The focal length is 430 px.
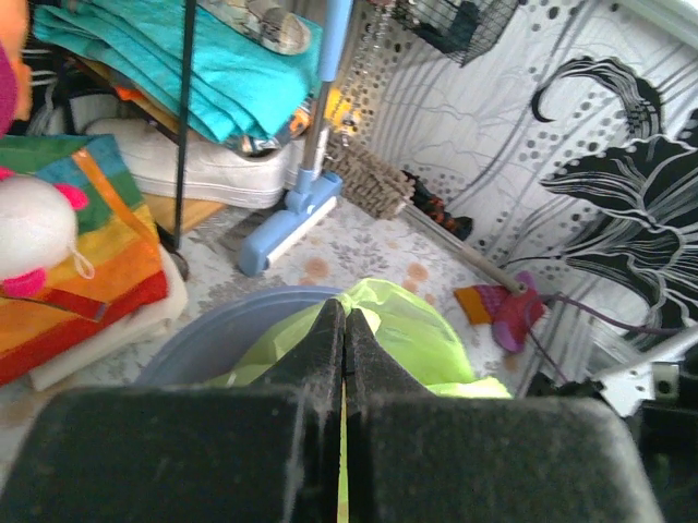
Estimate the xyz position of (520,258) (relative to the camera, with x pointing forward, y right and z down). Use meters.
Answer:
(0.868, 0.353, -0.019)

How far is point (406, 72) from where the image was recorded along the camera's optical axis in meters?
0.799

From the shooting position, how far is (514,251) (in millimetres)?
867

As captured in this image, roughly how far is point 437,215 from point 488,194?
0.105 meters

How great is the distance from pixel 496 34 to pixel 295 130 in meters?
0.380

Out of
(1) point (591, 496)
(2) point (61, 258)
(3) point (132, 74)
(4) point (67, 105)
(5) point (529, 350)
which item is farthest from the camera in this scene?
(5) point (529, 350)

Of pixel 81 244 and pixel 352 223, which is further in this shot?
pixel 352 223

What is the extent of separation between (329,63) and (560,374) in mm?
621

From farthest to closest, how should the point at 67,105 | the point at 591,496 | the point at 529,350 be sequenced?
the point at 529,350
the point at 67,105
the point at 591,496

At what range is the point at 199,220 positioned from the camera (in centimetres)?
62.0

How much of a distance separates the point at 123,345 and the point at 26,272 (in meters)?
0.130

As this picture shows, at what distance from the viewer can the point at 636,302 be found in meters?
0.776

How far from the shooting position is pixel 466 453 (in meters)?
0.032

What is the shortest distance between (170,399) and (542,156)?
812mm

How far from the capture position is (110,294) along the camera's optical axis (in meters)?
0.490

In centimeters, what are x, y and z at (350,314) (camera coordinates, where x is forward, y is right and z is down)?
(13.3, 0.1, 1.4)

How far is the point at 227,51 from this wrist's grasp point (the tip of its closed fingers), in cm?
42.8

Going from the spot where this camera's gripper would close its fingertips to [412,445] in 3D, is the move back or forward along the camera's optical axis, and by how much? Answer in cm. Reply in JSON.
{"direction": "back", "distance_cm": 11.7}

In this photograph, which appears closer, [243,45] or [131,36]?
[131,36]

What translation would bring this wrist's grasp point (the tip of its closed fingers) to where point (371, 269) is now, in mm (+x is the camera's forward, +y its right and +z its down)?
(575, 40, -13)

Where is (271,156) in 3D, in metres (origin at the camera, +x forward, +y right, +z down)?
(0.605, -0.111, -0.159)

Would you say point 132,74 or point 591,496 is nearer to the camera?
point 591,496

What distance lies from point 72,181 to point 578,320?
874 millimetres

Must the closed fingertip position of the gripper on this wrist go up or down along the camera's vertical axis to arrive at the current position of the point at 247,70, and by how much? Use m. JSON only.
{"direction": "up", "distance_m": 0.234}

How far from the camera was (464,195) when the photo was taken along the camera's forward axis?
2.844 ft

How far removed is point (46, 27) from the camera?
0.456 metres

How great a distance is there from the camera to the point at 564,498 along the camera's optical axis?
0.099 feet
